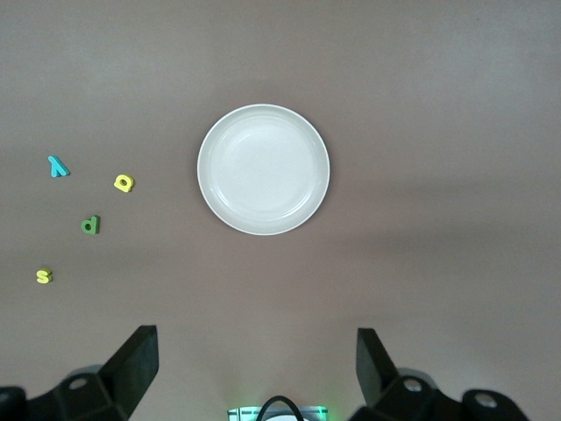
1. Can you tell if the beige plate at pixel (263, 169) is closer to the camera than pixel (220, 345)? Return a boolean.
True
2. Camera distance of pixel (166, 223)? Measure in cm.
55.9 cm
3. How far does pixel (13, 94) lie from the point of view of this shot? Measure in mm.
502 mm
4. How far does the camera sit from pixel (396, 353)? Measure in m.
0.625 m
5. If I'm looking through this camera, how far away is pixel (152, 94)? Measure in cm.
50.2 cm
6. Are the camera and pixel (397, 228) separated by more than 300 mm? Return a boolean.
True
